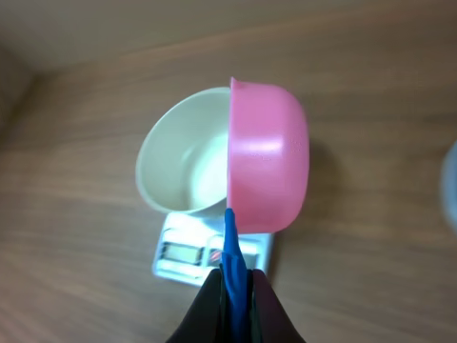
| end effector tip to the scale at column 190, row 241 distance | 0.313 metres. |
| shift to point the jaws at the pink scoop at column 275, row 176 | Right: 0.014 metres and up: 0.023 metres. |
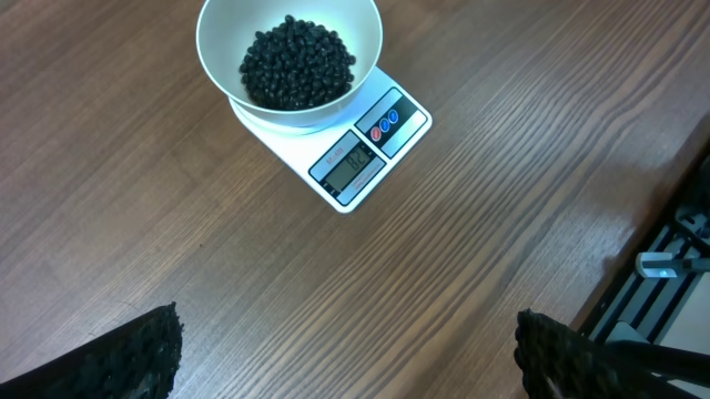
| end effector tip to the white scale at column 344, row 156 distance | 0.297 metres. |
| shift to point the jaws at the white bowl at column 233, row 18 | Left: 0.121 metres and up: 0.079 metres. |
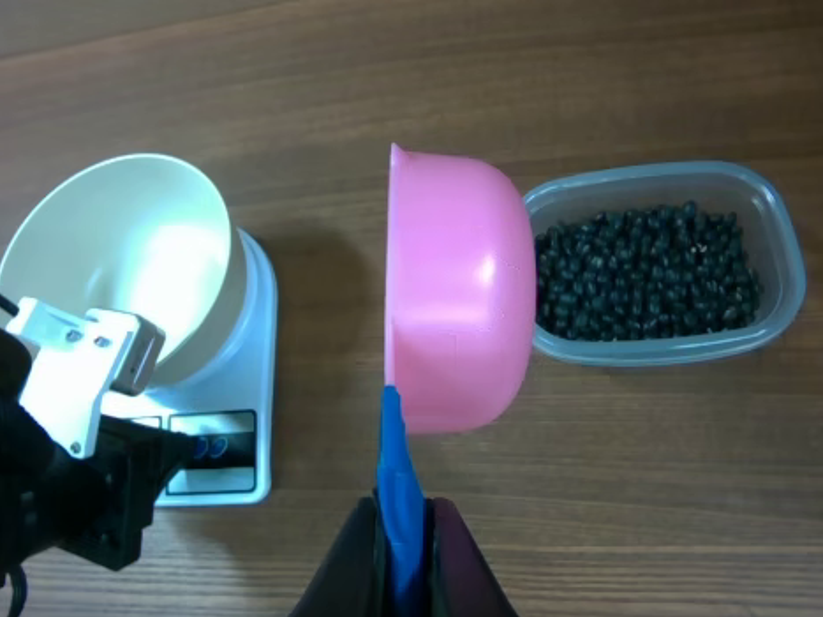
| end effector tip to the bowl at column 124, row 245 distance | 0.408 metres. |
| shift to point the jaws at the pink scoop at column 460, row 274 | Right: 0.011 metres and up: 0.032 metres. |
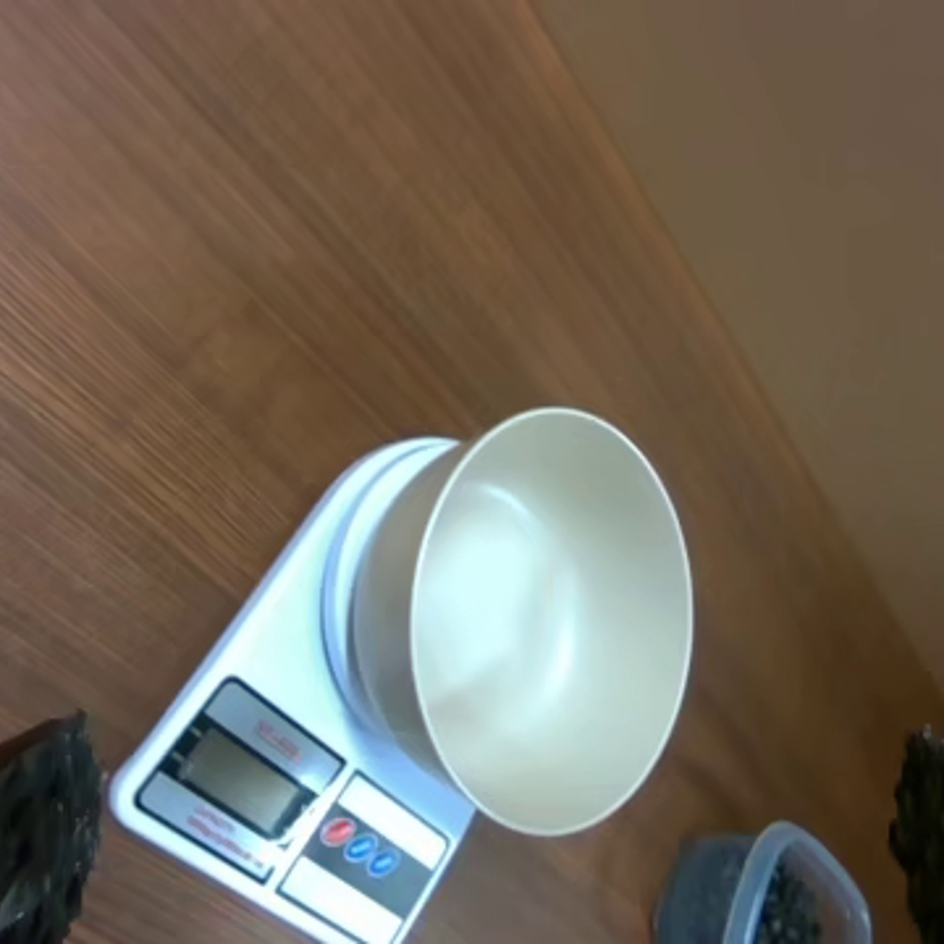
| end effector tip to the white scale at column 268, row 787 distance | 0.270 metres. |
